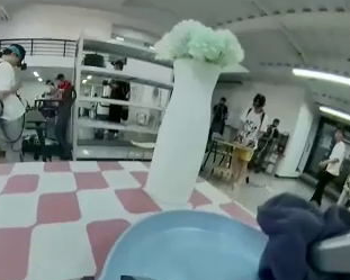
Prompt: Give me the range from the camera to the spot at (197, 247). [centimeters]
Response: Around 18.6 centimeters.

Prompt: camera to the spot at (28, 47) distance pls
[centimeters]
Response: Around 403.4 centimeters.

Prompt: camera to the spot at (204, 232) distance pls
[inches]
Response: Around 8.4 inches.

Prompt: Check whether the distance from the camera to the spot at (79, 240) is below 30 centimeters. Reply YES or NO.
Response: YES.

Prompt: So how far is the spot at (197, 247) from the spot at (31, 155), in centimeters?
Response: Around 225.2 centimeters.

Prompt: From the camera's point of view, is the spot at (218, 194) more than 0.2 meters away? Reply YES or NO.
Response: YES.

